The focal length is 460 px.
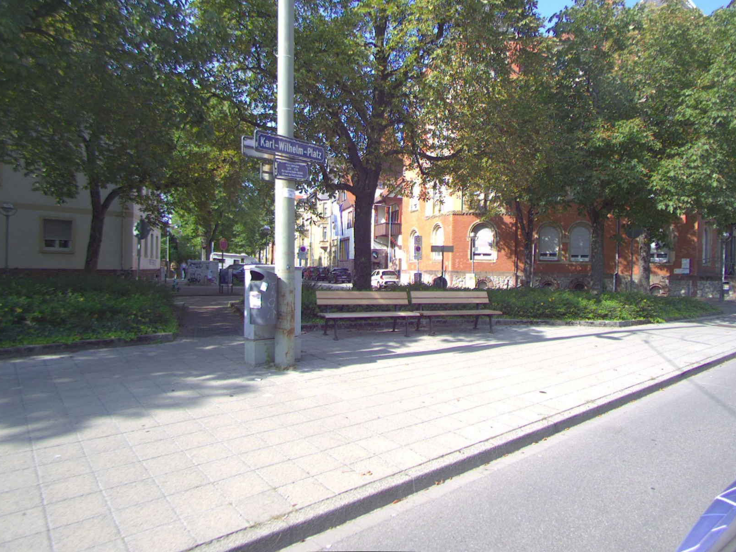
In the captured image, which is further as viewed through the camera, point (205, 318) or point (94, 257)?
point (94, 257)

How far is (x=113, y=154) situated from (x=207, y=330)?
193 inches

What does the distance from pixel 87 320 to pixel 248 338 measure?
8.96 feet

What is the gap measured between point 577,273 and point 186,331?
28.1m

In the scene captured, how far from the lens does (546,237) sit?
3165 centimetres

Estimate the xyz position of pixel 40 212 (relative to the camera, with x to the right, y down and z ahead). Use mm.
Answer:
(-16282, -3023, 22535)

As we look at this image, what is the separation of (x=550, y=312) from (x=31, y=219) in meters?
24.0

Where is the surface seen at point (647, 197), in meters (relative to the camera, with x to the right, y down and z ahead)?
(9.44, -2.55, 15.44)

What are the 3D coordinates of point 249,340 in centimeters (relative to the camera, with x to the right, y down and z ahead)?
(-164, 85, 630)

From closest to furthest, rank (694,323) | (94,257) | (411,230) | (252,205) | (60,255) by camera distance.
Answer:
1. (694,323)
2. (94,257)
3. (60,255)
4. (411,230)
5. (252,205)

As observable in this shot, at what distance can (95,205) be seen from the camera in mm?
20515

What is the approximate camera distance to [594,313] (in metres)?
11.7

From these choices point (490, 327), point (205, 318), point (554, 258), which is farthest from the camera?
point (554, 258)

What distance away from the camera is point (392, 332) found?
9.19m

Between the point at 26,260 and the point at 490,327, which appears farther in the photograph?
the point at 26,260

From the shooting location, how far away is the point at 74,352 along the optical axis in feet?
20.7

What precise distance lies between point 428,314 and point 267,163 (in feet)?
15.4

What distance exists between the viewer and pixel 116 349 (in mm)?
6636

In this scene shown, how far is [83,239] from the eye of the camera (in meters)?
23.8

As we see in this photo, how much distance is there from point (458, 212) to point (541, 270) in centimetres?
674

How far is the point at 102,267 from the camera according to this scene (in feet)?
79.8

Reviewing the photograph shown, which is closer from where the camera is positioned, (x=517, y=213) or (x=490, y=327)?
(x=490, y=327)

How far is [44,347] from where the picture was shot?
6.23m
